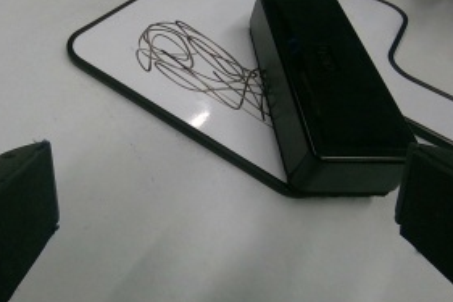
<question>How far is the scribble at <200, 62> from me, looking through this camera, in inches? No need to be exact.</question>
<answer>In this image, the depth of the scribble at <200, 62> is roughly 8 inches.</answer>
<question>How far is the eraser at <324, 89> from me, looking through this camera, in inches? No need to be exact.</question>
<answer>In this image, the depth of the eraser at <324, 89> is roughly 6 inches.</answer>
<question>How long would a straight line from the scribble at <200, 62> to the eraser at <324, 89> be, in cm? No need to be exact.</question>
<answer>From the scribble at <200, 62> to the eraser at <324, 89> it is 8 centimeters.</answer>
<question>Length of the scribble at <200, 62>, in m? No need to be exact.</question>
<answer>The longest visible dimension of the scribble at <200, 62> is 0.08 meters.</answer>
